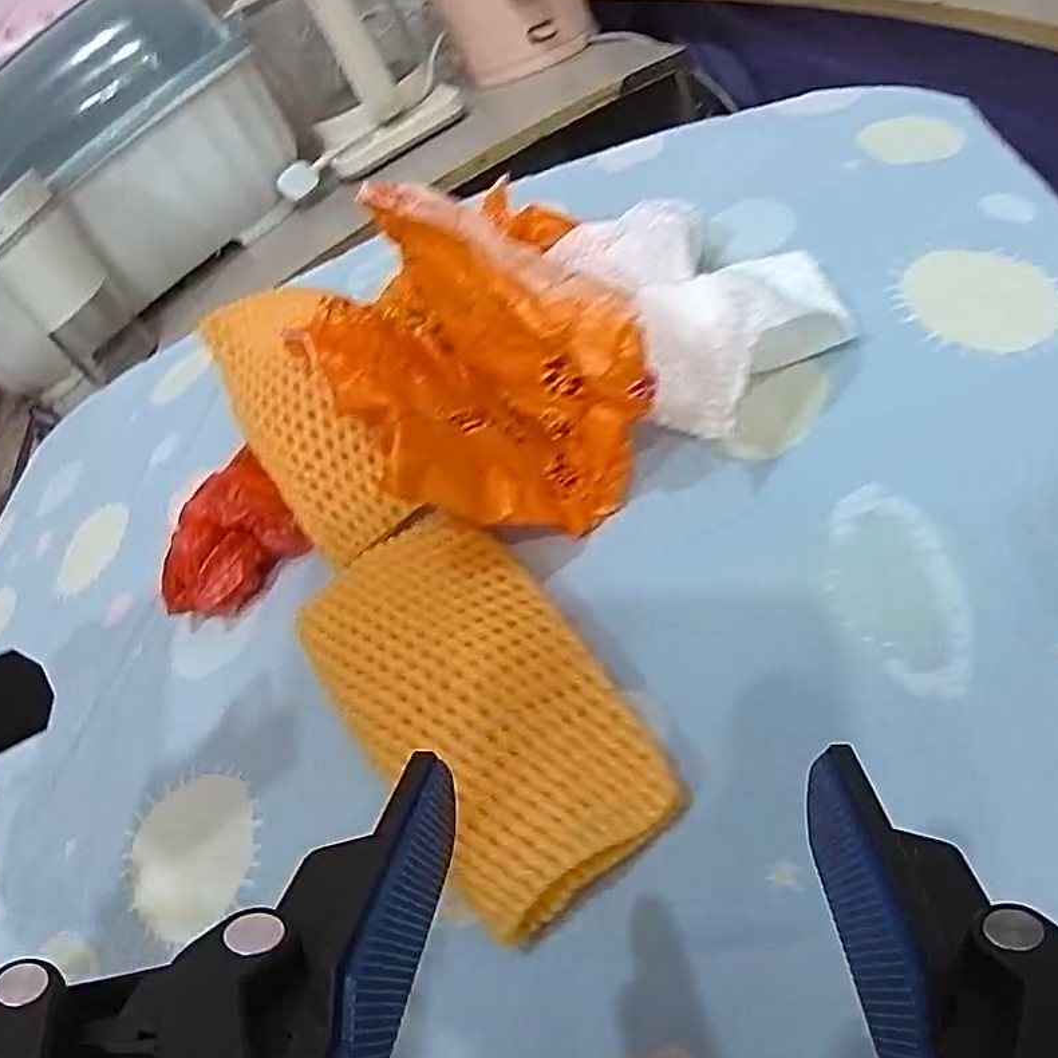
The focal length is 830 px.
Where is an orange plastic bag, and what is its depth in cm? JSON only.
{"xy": [502, 382], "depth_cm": 25.7}
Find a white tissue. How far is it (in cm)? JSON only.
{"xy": [756, 316], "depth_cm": 24.0}
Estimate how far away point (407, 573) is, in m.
0.25
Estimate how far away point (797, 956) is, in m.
0.17
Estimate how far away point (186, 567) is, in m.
0.28
